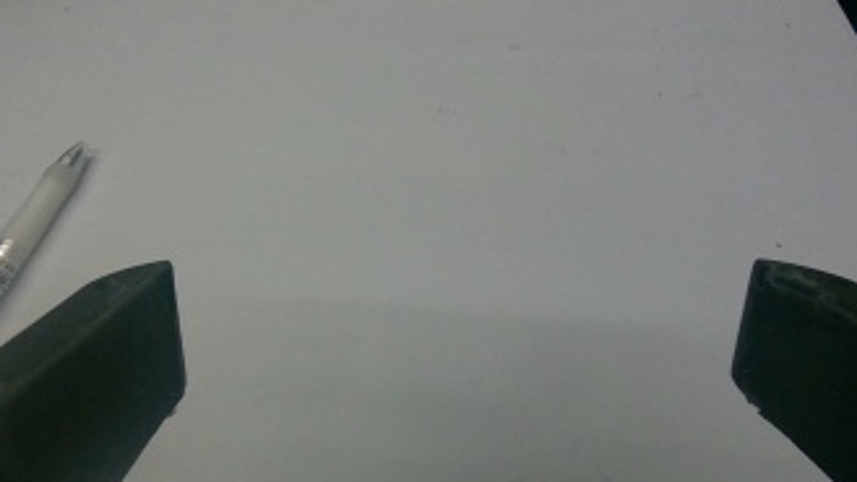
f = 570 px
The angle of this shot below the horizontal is 52 degrees.
